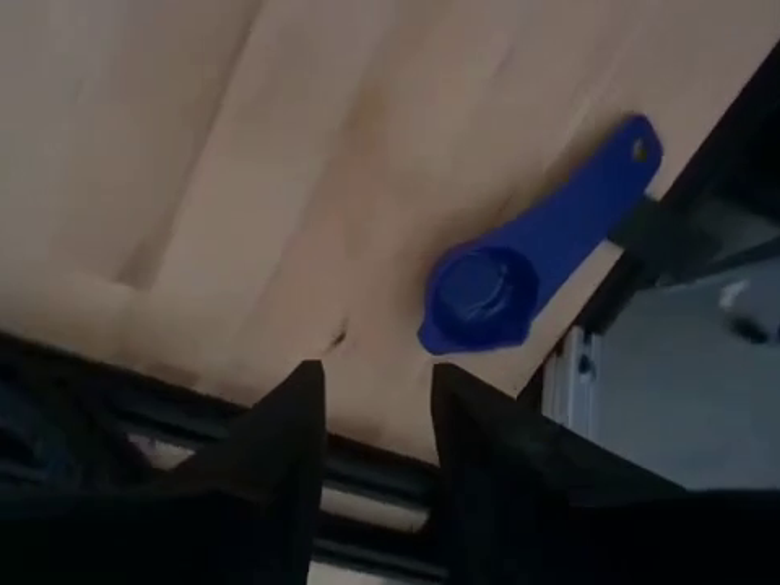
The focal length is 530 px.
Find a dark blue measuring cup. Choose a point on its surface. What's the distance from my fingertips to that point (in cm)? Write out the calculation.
Where the fingertips would meet: pixel (387, 389), depth ≈ 11.0 cm
Dark blue measuring cup: pixel (499, 275), depth ≈ 24.6 cm
Forward = object depth - fingertip depth = 24.6 - 11.0 = 13.6 cm
Right of the fingertips ≈ 6.5 cm
Down from the fingertips ≈ -3.0 cm
Distance = √(forward² + right² + down²) = √(13.6² + 6.5² + (-3.0)²) = 15.4 cm
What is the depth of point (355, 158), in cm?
22.4
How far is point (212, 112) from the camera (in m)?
0.208
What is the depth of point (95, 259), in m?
0.229
